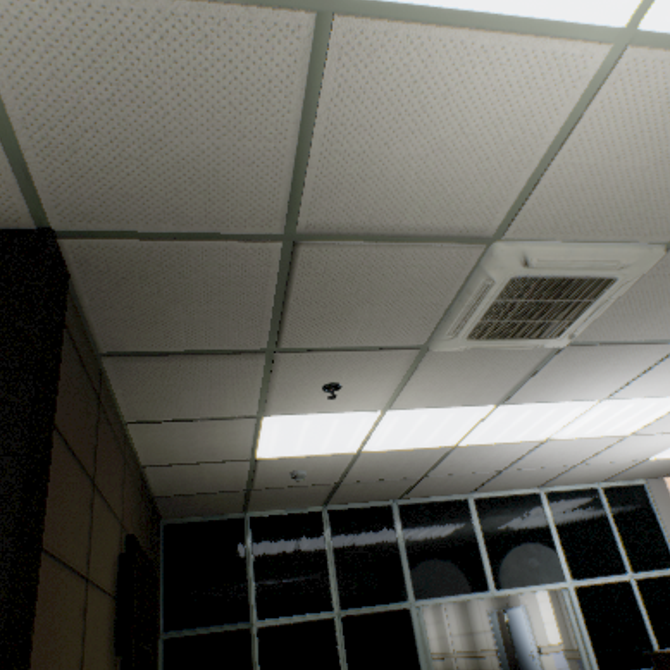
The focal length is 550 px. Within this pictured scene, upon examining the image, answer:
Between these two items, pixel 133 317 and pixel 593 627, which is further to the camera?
pixel 593 627

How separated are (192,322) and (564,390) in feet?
10.2

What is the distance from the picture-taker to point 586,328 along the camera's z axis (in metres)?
3.63

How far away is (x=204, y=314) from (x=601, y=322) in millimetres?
2505

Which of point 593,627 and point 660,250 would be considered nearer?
point 660,250

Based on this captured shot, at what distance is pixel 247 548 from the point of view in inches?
253

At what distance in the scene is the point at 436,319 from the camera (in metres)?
3.28

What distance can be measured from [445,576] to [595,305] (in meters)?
4.70

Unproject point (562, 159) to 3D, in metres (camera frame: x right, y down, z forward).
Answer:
(0.92, -0.70, 2.33)

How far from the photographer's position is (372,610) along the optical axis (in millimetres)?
6318

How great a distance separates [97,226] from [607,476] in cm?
737

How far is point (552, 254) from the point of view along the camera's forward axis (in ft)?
9.24

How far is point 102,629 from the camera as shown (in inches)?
116

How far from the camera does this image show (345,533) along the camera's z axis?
6772 millimetres

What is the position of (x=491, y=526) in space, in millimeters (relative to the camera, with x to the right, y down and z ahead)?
(2077, 2563, 7174)

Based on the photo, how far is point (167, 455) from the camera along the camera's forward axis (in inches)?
182

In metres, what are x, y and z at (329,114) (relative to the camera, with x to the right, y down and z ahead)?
(-0.02, -0.76, 1.99)

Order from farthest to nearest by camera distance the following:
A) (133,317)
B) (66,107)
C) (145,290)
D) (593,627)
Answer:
(593,627)
(133,317)
(145,290)
(66,107)

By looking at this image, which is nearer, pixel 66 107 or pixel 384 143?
pixel 66 107

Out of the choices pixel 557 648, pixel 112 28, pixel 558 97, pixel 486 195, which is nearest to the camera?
pixel 112 28

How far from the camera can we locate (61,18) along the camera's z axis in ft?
5.26

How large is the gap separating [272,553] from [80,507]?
14.2 ft

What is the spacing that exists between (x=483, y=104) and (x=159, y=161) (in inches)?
46.6
